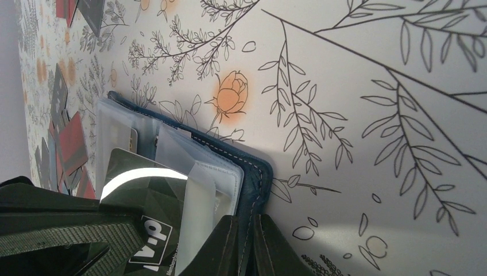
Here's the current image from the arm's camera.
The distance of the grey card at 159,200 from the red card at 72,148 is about 0.239 meters.
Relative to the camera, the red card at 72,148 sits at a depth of 0.283 meters.
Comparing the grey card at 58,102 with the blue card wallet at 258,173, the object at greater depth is the grey card.
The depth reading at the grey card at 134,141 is 0.141 meters.
